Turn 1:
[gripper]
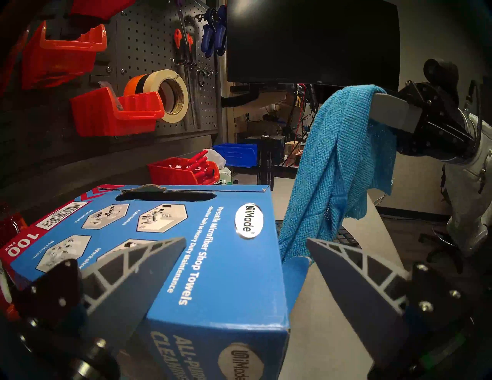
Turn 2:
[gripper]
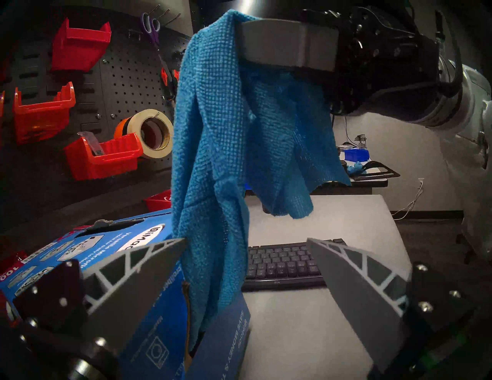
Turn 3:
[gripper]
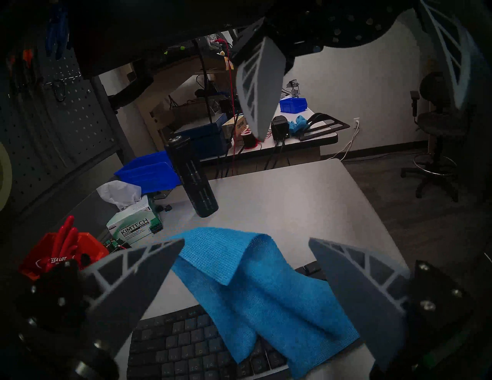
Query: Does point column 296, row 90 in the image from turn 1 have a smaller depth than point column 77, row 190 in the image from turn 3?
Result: No.
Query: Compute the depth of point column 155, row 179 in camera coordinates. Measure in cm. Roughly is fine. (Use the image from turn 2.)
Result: Approximately 55 centimeters.
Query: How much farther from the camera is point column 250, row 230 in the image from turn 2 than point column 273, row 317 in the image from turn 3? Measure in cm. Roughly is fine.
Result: 38 centimeters.
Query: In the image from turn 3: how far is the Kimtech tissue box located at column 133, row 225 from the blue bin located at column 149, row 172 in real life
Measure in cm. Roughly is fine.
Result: Approximately 14 centimeters.
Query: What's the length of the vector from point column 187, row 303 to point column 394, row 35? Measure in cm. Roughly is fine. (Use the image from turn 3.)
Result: Approximately 278 centimeters.
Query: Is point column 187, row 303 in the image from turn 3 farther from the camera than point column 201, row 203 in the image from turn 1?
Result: Yes.
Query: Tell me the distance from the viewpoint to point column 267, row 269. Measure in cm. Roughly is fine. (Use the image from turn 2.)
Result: Approximately 35 centimeters.
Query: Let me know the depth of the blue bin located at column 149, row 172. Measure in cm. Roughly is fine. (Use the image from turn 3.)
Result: Approximately 46 centimeters.
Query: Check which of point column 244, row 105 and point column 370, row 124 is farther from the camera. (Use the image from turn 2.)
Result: Point column 370, row 124.
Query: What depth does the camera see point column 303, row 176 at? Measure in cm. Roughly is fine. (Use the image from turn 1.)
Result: Approximately 16 centimeters.
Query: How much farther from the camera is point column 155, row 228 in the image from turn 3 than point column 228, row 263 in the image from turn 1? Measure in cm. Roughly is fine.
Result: 37 centimeters.
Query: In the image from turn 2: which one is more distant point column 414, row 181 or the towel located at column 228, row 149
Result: Point column 414, row 181.
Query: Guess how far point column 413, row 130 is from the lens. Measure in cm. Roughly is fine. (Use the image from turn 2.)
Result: Approximately 174 centimeters.
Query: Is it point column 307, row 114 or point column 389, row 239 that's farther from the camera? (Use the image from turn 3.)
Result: Point column 307, row 114.
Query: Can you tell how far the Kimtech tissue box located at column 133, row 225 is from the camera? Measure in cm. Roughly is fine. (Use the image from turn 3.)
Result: Approximately 45 centimeters.
